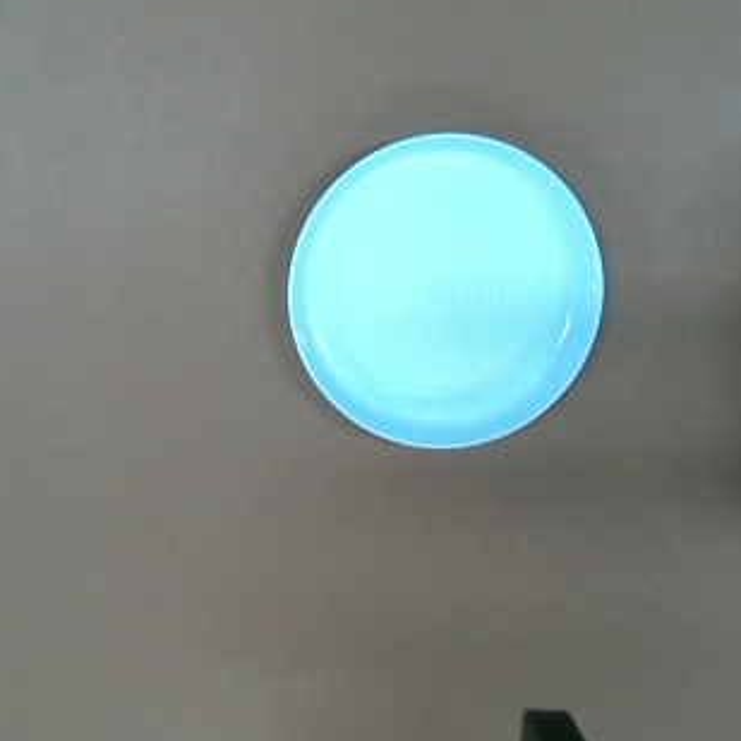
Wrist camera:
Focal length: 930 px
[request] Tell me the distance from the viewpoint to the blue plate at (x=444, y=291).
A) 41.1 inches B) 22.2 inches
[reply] B) 22.2 inches
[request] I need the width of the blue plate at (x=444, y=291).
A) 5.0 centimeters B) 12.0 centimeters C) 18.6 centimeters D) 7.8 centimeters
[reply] C) 18.6 centimeters
